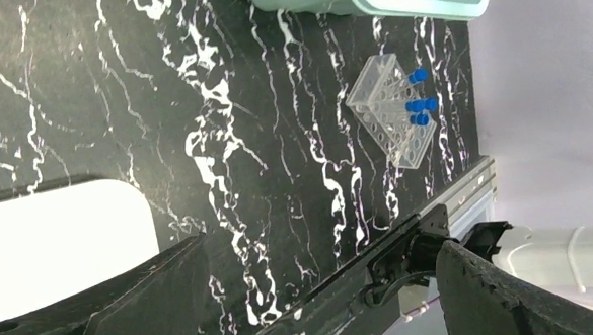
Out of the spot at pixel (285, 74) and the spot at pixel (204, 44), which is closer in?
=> The spot at pixel (204, 44)
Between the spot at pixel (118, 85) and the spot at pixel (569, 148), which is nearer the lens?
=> The spot at pixel (118, 85)
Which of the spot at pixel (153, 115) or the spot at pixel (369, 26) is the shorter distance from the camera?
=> The spot at pixel (153, 115)
